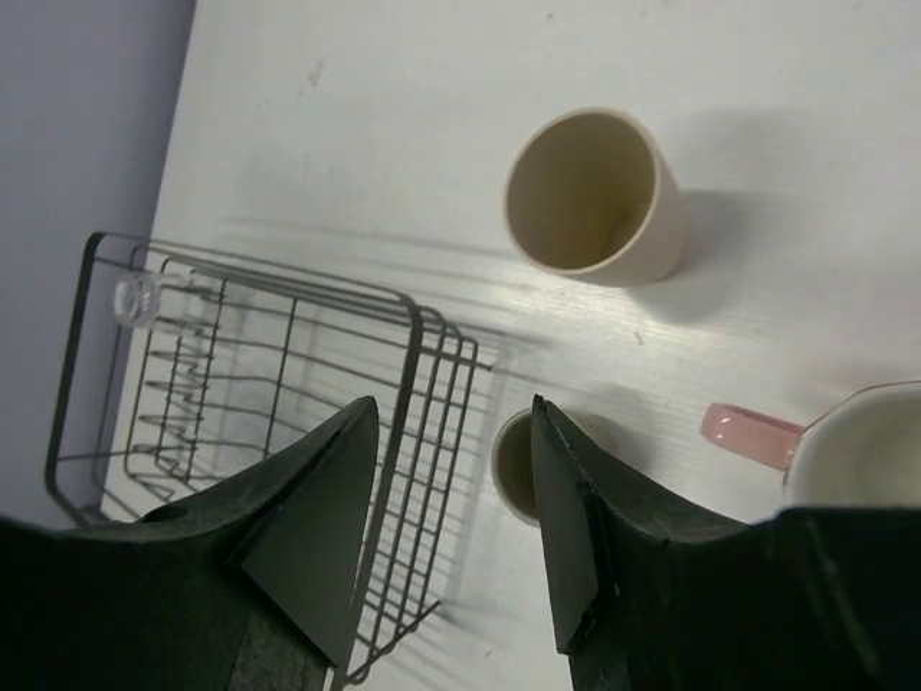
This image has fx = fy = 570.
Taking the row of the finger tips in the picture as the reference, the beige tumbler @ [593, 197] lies above it.
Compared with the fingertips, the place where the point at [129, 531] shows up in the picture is lower.
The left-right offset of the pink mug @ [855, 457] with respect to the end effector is 0.14 metres right.
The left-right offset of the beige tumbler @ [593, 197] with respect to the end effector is 0.07 metres right.
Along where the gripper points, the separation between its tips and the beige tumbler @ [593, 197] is 0.19 metres.
